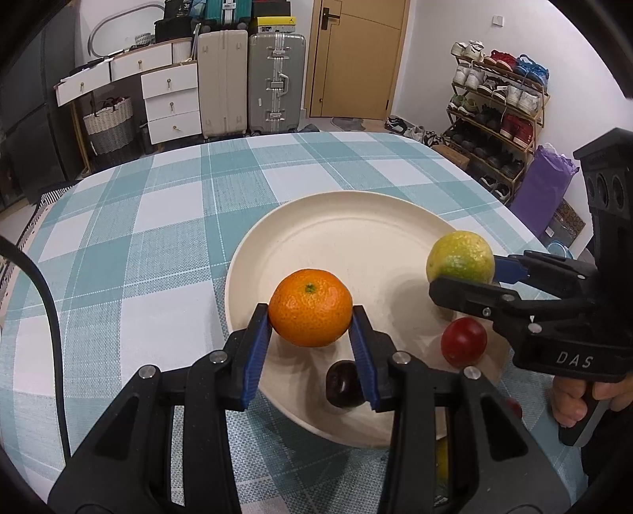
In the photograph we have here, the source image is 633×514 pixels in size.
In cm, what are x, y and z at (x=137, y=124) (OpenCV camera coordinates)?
(-127.3, -91.2, 128.1)

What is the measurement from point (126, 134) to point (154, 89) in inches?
14.56

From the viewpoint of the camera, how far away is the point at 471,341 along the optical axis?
0.130 m

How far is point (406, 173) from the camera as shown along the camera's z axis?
1.171ft

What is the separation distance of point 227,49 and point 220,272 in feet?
5.190

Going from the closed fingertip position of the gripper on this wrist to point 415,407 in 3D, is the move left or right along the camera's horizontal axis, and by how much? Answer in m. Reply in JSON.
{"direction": "right", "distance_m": 0.029}

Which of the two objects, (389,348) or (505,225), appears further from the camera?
(505,225)

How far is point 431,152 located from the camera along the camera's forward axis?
45.8cm

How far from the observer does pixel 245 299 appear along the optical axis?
15.9 centimetres

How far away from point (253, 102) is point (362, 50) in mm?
1287

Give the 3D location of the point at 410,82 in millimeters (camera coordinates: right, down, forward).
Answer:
(1043, -1718, 1942)

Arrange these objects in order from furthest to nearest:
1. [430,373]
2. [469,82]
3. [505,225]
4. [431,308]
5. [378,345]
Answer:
[469,82], [505,225], [431,308], [378,345], [430,373]

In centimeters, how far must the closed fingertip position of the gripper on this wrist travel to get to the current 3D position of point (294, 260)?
7.6

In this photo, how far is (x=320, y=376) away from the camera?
139 millimetres

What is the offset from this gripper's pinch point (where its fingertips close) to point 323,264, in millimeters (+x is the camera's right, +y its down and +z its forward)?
(11, -21, 73)

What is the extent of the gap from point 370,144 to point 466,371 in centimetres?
44.2

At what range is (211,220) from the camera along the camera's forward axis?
0.241 meters

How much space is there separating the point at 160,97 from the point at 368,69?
187.4cm

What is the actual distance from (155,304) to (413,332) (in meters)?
0.206

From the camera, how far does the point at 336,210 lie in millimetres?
239

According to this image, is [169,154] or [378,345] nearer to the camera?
[378,345]

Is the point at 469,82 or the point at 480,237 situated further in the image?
the point at 469,82

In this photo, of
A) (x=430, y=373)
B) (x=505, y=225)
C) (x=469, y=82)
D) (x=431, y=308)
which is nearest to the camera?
(x=430, y=373)

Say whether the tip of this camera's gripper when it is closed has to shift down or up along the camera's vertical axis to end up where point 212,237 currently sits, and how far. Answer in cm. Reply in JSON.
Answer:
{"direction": "up", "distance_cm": 4.5}

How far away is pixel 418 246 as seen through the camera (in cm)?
22.7

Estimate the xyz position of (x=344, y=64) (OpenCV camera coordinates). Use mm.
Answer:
(322, -1709, 1778)

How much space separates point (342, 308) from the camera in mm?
115
